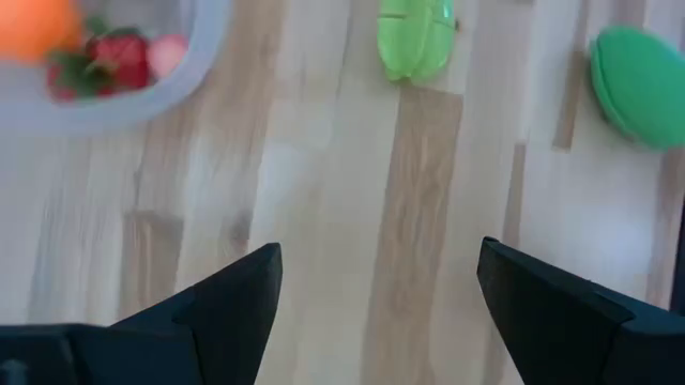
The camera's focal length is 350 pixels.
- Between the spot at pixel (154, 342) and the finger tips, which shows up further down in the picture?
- In the picture, the spot at pixel (154, 342) appears further down.
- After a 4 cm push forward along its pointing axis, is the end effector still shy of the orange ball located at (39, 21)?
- Yes
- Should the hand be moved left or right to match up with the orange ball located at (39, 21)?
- Looks like left.
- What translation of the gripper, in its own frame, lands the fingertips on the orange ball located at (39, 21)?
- Move the gripper 17.2 cm to the left, 8.0 cm up and 10.4 cm forward.
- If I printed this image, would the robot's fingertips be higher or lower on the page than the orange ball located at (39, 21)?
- The robot's fingertips are lower in the image.
